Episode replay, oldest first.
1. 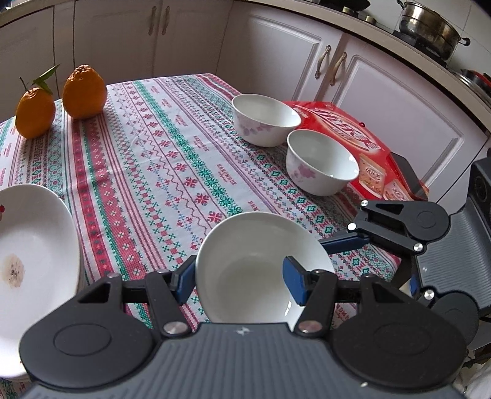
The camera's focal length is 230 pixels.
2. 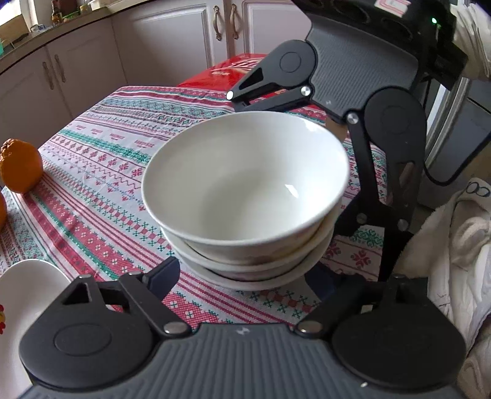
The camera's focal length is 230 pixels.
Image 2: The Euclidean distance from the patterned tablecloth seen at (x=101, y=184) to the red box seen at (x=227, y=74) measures 15.1in.
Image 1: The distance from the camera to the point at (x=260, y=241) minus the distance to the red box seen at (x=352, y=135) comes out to -13.4in.
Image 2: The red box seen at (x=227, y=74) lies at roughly 18.4in from the camera.
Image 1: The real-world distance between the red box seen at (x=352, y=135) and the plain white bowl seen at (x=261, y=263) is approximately 19.3in.
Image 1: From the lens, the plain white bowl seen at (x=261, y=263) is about 6.8in away.
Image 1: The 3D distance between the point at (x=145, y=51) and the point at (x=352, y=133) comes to 35.9in.
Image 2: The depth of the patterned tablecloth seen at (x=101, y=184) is 9.6in.
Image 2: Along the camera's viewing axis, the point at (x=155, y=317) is 2.5in out.
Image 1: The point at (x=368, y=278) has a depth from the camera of 3.6in.
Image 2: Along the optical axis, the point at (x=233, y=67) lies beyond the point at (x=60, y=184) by 9.9in.
